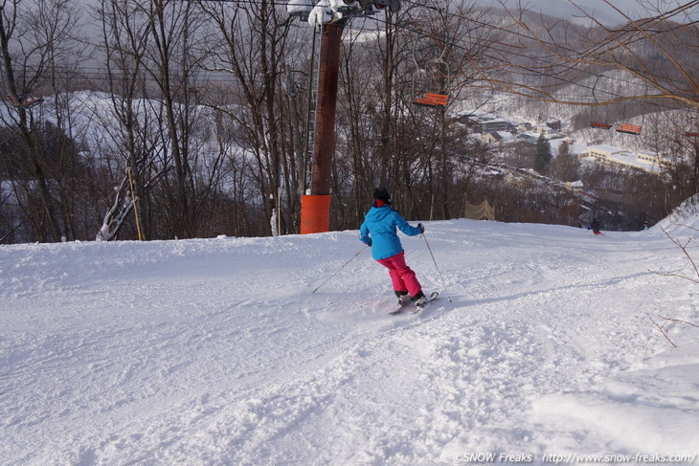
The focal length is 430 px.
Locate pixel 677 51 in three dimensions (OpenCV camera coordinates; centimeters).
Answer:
(198, -110, 259)

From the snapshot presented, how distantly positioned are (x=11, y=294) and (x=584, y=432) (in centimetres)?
572

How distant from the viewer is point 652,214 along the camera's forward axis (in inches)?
2275

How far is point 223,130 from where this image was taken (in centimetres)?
2759

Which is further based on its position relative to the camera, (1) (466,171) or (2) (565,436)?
(1) (466,171)

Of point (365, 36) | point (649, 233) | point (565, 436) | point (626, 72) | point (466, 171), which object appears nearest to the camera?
point (565, 436)

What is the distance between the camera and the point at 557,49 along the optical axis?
2.78 m

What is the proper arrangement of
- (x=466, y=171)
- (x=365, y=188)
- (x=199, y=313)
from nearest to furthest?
(x=199, y=313)
(x=365, y=188)
(x=466, y=171)

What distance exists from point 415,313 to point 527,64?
129 inches

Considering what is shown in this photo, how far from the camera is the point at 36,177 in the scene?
54.6ft

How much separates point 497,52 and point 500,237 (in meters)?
7.80

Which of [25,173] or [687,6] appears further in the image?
[25,173]

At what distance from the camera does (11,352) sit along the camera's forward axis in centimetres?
376

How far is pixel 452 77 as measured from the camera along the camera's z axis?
3.32 meters

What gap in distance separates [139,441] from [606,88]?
6.72m

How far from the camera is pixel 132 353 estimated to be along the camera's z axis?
391 cm

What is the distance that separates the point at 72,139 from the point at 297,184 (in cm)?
1355

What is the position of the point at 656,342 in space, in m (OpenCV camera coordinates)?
(2.77, 0.98, 3.88)

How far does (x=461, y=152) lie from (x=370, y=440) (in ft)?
84.3

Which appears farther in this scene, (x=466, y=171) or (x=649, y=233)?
(x=466, y=171)

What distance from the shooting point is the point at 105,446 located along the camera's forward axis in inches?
103

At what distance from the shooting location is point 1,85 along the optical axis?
1544cm

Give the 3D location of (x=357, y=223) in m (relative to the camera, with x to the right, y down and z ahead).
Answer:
(0.41, -0.48, 21.67)
